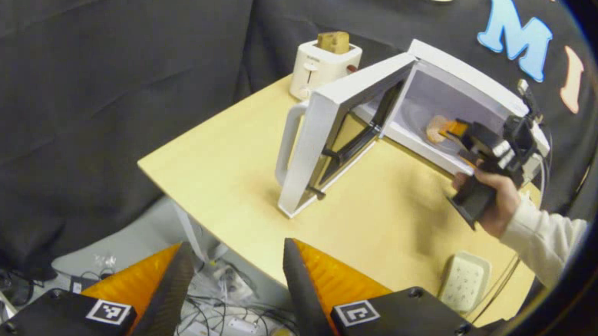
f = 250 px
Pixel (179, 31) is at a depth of twenty-five inches.
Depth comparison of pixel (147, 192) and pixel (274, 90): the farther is pixel (147, 192).
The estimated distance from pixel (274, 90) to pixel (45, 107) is twenty-seven inches.
